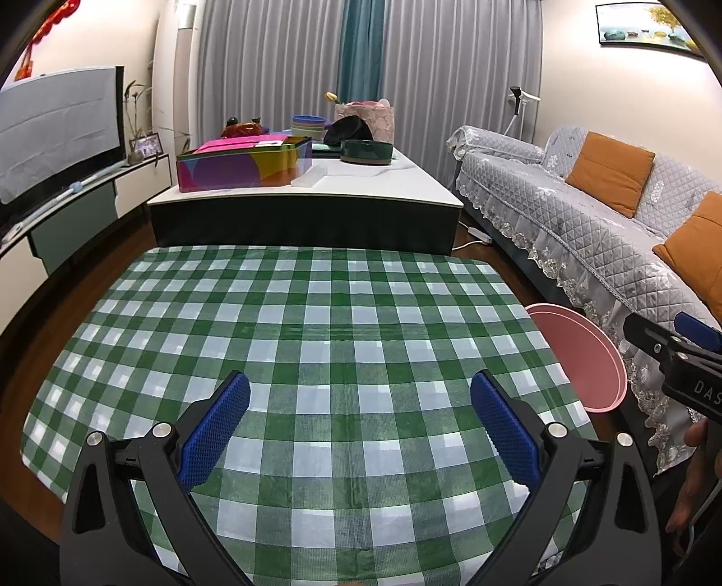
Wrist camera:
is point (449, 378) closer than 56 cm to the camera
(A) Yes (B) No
A
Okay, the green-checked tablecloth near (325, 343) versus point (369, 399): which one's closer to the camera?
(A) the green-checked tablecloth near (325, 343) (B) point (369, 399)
B
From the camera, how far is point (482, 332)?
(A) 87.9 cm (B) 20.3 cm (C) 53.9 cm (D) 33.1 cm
D
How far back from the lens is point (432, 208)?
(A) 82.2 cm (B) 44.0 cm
B
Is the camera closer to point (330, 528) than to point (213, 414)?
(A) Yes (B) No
B
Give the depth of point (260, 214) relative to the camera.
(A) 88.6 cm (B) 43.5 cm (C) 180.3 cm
B
